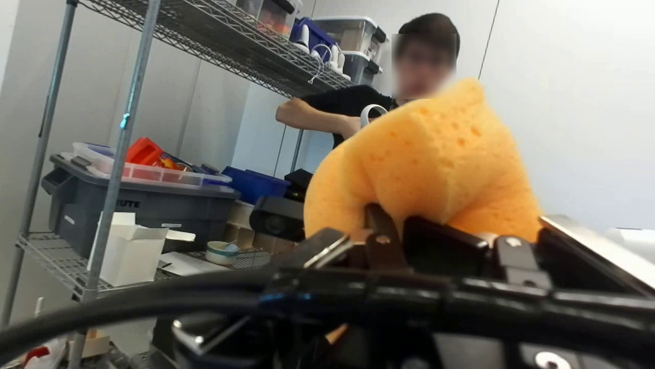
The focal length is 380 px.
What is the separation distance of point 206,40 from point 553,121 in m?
1.146

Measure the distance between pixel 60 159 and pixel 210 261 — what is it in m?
0.609

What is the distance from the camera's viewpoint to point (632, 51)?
3.492 ft

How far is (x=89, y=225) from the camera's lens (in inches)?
45.75

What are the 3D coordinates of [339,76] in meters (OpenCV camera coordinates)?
(0.049, -0.413, 1.435)

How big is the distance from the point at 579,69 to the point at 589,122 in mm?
165

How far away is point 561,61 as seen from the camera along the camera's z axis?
1169 mm

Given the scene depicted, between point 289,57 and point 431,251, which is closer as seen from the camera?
point 431,251

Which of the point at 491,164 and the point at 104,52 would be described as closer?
the point at 491,164

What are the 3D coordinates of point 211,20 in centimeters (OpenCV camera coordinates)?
(-33.5, -47.7, 109.6)

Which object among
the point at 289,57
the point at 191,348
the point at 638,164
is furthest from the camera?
the point at 289,57

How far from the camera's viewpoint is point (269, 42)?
1.216m

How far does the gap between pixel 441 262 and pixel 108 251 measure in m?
1.138

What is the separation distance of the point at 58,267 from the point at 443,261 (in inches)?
50.39

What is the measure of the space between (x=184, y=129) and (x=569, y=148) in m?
1.656

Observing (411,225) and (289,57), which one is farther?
(289,57)

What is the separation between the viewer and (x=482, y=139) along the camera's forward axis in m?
0.134

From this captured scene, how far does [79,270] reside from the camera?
1.097 metres

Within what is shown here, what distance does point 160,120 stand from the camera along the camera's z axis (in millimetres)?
1808

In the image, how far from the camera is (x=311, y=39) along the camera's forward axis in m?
1.358

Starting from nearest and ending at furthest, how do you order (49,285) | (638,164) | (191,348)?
(191,348) < (638,164) < (49,285)

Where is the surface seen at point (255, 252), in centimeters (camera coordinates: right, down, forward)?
(-32.0, 30.8, 168.2)

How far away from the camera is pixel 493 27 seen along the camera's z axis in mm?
1292
